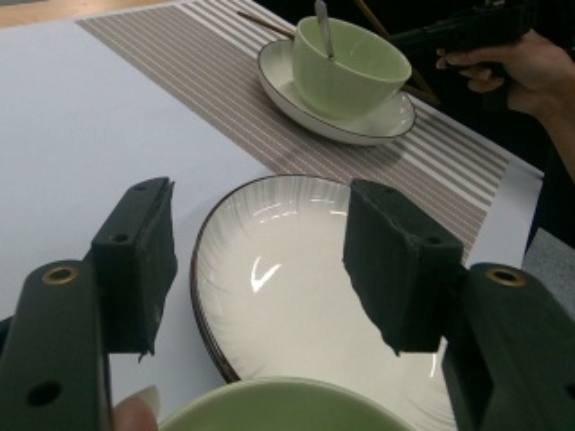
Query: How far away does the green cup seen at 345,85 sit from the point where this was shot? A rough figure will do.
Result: around 36cm
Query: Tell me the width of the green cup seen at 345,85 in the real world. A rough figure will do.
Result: around 11cm
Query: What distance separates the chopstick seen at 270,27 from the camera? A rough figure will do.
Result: around 52cm
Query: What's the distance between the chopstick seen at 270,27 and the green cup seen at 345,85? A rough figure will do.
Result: around 21cm
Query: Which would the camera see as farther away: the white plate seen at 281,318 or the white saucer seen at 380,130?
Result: the white saucer
